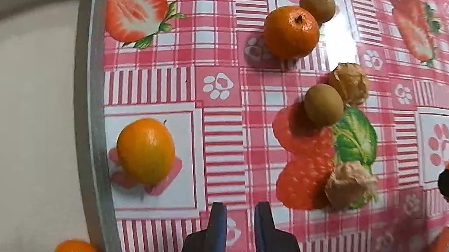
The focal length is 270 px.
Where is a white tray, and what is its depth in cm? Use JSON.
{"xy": [8, 148], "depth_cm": 14.4}
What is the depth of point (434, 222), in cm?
19.6
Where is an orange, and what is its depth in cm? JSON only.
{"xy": [144, 144], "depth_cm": 13.6}
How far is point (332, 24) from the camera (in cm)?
19.5
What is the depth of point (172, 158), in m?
0.149
